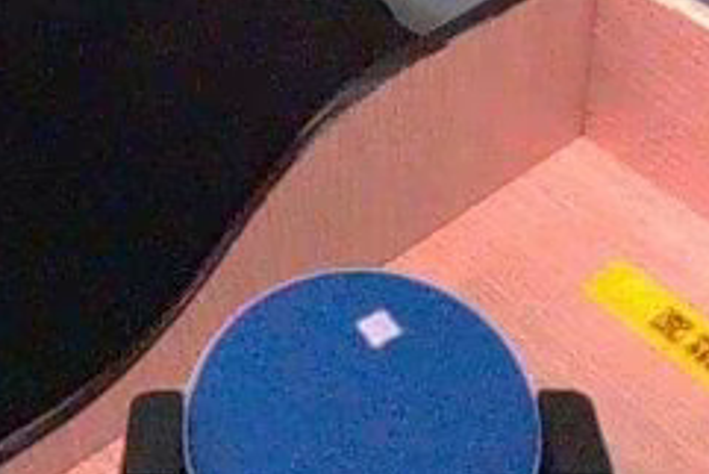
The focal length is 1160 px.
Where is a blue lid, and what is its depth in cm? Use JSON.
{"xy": [357, 407], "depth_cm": 15.3}
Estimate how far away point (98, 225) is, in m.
0.405
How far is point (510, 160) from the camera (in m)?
0.282
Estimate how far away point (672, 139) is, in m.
0.270
